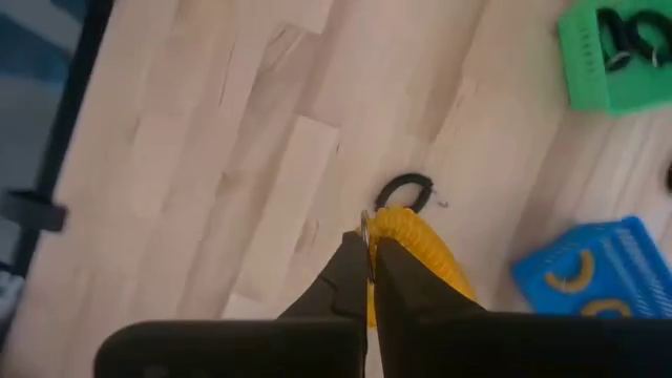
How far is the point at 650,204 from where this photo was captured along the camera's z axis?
345 mm

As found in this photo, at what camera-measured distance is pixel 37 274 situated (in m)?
0.339

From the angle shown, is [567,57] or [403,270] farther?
[567,57]

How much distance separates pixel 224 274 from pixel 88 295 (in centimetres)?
14.0

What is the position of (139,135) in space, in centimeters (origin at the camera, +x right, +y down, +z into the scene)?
(-19.1, -5.4, 33.1)

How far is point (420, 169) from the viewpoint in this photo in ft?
1.112

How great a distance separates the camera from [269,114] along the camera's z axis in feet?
1.090

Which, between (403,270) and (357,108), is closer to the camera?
(403,270)

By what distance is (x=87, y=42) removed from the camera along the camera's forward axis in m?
0.324

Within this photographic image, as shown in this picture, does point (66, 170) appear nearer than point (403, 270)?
No

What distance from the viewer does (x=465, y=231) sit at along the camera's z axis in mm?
345

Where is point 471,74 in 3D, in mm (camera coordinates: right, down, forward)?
(137, -115, 333)

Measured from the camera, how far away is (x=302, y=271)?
13.54 inches

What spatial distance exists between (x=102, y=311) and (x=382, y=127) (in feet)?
1.115

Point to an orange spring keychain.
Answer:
[413,244]

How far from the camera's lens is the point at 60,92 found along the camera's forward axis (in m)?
0.328

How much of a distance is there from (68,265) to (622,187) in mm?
569

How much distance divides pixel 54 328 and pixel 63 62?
267 mm
